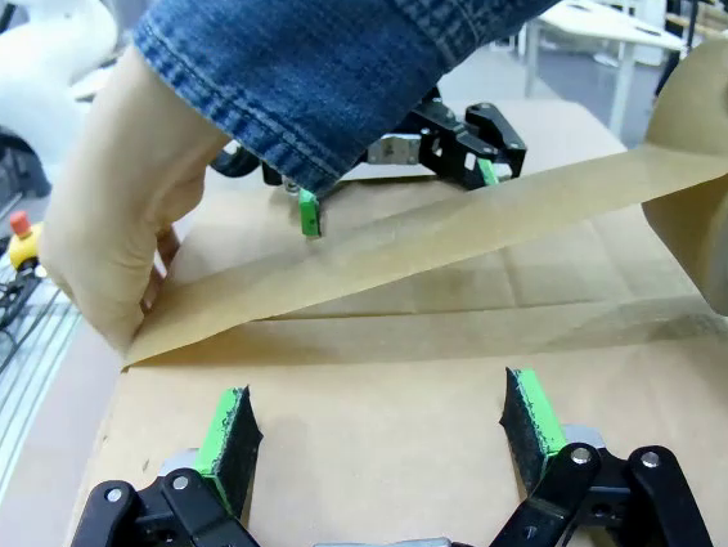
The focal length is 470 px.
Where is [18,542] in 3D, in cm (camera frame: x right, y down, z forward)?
(-22.1, 17.0, 20.3)

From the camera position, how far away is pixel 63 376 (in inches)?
12.30

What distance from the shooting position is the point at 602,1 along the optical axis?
362.1cm

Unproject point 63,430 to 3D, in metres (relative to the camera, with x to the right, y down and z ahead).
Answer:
(-0.216, 0.111, 0.274)

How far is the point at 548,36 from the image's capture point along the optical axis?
4.11 m

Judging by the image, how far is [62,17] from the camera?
43.1cm

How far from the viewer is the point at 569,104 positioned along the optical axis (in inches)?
26.02

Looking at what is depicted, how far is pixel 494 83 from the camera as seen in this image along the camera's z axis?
2.83 meters

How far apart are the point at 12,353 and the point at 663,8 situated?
202.56 inches

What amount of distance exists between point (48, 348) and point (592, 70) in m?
4.29

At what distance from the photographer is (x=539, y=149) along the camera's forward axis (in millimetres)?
537

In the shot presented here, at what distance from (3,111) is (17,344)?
31.5 centimetres

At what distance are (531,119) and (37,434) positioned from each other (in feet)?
2.25

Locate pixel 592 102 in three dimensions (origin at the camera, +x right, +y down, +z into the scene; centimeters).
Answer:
(158.2, -119.4, 283.8)

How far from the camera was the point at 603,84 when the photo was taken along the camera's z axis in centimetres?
320.8

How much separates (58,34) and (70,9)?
0.05m

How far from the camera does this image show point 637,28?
55.38 inches
